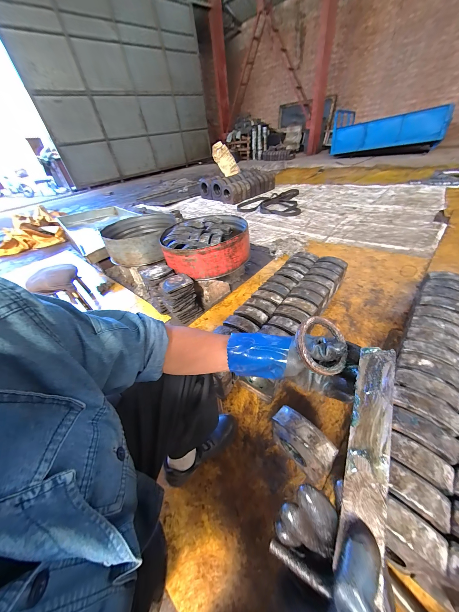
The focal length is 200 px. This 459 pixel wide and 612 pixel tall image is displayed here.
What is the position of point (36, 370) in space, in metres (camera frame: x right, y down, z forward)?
(-0.212, 0.071, 0.225)

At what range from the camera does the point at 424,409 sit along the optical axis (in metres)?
0.588

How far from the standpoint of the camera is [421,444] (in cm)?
53.4

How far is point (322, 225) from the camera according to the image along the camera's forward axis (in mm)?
2325

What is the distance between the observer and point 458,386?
0.644m

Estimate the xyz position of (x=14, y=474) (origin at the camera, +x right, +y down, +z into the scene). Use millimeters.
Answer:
(-175, 137, 167)

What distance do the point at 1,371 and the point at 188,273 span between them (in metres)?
1.095

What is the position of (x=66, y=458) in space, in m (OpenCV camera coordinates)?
(-0.183, 0.171, 0.231)

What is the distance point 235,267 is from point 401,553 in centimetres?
120.5

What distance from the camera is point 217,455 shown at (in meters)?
0.744

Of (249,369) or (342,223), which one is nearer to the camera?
(249,369)

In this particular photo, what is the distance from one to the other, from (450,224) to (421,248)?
66.0cm

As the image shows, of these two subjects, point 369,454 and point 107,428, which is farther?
point 107,428

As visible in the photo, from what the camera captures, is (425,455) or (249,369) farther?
(425,455)

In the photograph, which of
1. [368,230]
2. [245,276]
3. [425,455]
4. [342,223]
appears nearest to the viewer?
[425,455]

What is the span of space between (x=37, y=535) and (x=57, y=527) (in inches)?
0.53

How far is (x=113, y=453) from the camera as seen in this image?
0.926 ft

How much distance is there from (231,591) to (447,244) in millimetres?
2383

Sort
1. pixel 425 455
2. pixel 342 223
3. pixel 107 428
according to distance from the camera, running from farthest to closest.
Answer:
pixel 342 223, pixel 425 455, pixel 107 428

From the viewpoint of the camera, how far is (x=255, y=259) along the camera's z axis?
1.893 m

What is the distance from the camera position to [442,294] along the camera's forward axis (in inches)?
35.53

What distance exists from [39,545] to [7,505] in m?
0.042

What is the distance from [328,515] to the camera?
200mm
